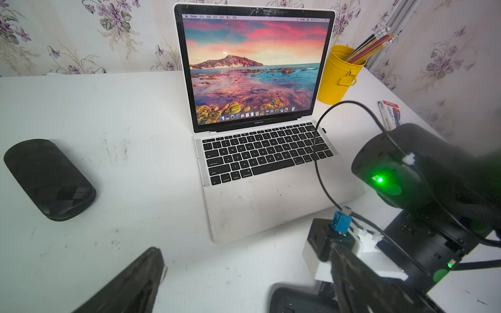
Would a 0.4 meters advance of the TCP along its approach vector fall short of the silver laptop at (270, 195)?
no
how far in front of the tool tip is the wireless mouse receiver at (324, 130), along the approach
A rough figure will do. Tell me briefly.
Roughly 0.35 meters.
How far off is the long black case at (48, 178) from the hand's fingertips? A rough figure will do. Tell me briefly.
My estimate: 0.33 meters.
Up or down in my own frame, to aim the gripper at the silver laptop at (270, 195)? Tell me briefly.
You'd move down.
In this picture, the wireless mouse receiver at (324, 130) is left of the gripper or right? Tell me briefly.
Right, judging by the image.
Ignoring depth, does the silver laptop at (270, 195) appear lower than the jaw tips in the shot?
No.
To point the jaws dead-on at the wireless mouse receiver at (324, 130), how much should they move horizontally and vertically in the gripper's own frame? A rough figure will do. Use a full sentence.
Move the gripper 0.19 meters to the right and 0.06 meters down.
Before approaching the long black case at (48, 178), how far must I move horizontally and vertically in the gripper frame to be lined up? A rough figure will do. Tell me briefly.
Go 0.29 meters to the left and 0.06 meters down.
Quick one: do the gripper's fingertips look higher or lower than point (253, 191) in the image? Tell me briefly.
The gripper's fingertips are lower in the image.
